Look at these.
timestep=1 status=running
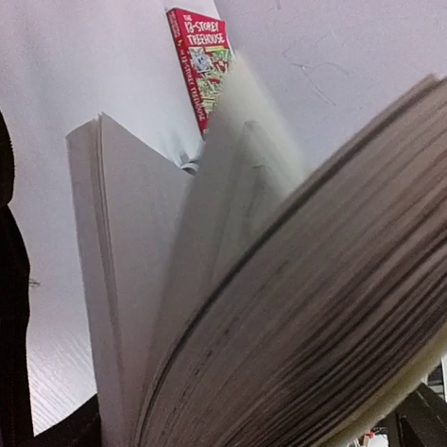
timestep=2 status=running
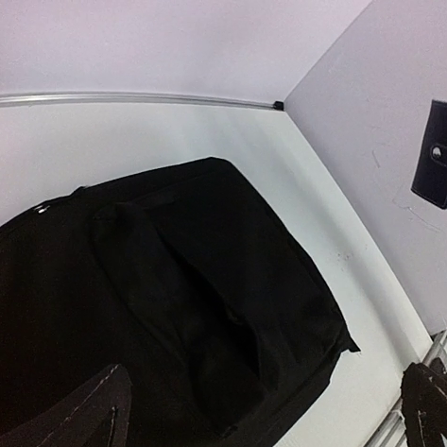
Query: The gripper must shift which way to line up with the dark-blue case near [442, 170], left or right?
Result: I'm going with right.
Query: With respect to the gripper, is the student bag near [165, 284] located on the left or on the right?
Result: Left, as far as I can tell.
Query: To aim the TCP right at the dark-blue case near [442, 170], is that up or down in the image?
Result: Up in the wrist-cam view.
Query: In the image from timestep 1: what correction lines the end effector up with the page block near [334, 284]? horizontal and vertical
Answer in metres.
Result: Needs 0.012 meters to the right and 0.052 meters up to point at the page block near [334, 284].
